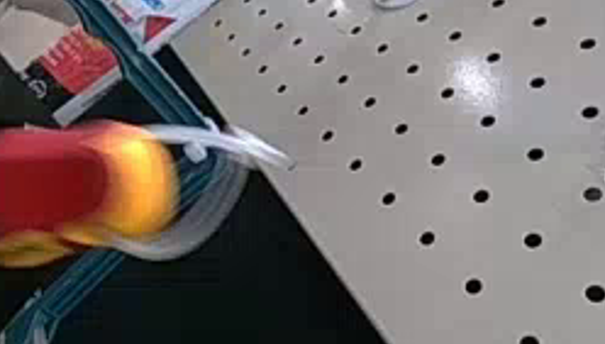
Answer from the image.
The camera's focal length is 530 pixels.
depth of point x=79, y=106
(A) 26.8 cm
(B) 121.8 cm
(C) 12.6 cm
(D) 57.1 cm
(A)
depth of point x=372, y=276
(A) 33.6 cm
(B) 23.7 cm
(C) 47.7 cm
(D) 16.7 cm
(B)
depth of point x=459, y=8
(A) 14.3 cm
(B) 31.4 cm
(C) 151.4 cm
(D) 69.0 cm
(B)
